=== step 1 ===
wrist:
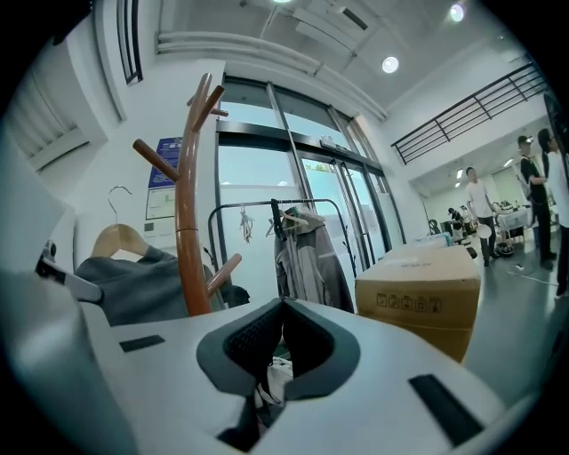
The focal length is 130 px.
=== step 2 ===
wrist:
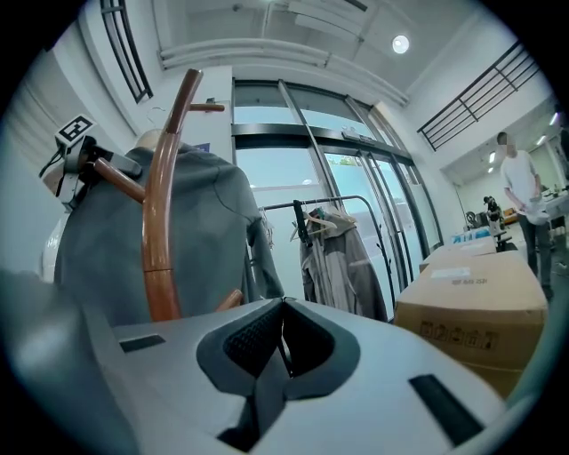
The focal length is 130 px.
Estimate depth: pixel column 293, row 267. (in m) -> 1.05
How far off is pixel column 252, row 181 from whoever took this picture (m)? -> 1.25
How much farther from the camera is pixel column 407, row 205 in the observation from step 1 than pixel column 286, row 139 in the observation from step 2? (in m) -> 1.08
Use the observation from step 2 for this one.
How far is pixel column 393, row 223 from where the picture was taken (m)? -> 1.50
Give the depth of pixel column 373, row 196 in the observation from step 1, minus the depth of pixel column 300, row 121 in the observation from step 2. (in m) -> 0.79
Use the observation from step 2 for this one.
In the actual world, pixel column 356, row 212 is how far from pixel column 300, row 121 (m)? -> 1.40
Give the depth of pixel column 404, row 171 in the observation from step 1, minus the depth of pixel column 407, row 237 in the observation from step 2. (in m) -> 1.43
